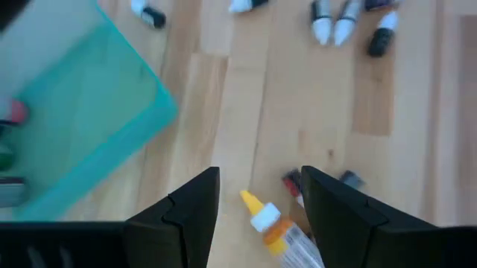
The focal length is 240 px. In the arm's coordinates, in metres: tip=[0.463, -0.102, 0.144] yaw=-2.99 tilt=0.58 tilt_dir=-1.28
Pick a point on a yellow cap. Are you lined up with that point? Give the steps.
Yellow cap: pixel (254, 204)
Going straight down, the gripper lands at: (263, 185)
Gap right in the image: about -0.009 m
Gap up in the image: about -0.017 m
Image right, in the arm's axes = (cos(yaw), sin(yaw)) = (cos(-2.99), sin(-2.99)) = (-0.989, -0.151)
Image up, in the arm's axes = (-sin(yaw), cos(yaw)) = (0.151, -0.989)
Move = gap right * image right + gap up * image up = -0.009 * (-0.989, -0.151) + (-0.017) * (0.151, -0.989) = (0.006, 0.018) m
Goal = tip + move = (0.463, -0.102) + (0.006, 0.018) = (0.469, -0.084) m
Length of the move = sqrt(0.006^2 + 0.018^2) = 0.019 m
Lined up (within 0.02 m)? 0.019 < 0.02, so yes
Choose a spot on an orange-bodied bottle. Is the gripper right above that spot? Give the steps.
Orange-bodied bottle: pixel (287, 242)
Going straight down, the gripper lands at: (263, 185)
Gap right in the image: about 0.020 m
Gap up in the image: about -0.049 m
Image right, in the arm's axes = (cos(yaw), sin(yaw)) = (cos(-2.99), sin(-2.99)) = (-0.989, -0.151)
Image up, in the arm's axes = (-sin(yaw), cos(yaw)) = (0.151, -0.989)
Move = gap right * image right + gap up * image up = 0.020 * (-0.989, -0.151) + (-0.049) * (0.151, -0.989) = (-0.027, 0.045) m
Goal = tip + move = (0.463, -0.102) + (-0.027, 0.045) = (0.436, -0.057) m
Length of the move = sqrt((-0.027)^2 + 0.045^2) = 0.052 m
Lined up (within 0.02 m)? 0.052 >= 0.02, so no
